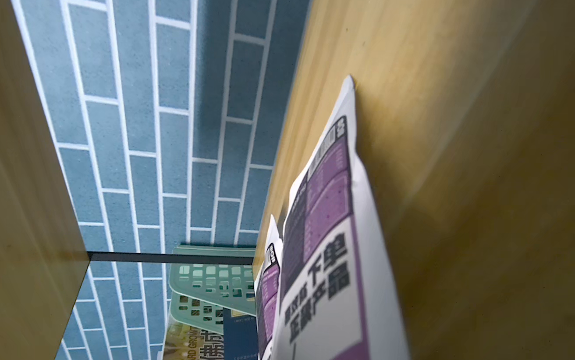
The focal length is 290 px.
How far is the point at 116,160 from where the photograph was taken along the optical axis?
0.406 meters

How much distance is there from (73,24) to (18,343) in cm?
29.2

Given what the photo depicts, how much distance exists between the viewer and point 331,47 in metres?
0.156

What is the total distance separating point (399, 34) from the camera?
96mm

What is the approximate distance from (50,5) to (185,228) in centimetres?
30.9

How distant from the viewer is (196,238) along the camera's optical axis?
50.4cm

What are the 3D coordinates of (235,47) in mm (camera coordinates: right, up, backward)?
(-62, 142, -362)

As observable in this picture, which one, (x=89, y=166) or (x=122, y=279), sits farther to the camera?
(x=122, y=279)

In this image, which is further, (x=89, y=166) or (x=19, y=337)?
(x=89, y=166)

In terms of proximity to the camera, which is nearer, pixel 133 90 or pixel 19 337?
pixel 19 337

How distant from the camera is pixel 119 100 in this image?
1.205 ft

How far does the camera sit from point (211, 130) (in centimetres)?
41.2

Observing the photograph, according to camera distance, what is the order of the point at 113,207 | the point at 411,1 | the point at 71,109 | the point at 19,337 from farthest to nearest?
the point at 113,207
the point at 71,109
the point at 19,337
the point at 411,1

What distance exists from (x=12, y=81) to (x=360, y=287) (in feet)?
0.691

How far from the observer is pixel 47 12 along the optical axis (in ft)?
1.010

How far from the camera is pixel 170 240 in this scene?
49.6 cm

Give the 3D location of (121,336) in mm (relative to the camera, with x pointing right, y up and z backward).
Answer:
(-366, -322, -607)

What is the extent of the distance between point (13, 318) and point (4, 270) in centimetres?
3.0

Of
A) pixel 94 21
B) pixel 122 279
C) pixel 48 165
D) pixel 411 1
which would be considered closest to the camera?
pixel 411 1

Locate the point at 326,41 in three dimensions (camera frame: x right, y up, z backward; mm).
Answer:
(20, 66, -163)

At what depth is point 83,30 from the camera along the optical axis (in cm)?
32.2

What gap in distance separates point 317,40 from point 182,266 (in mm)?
397

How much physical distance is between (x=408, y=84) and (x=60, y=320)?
0.278 m
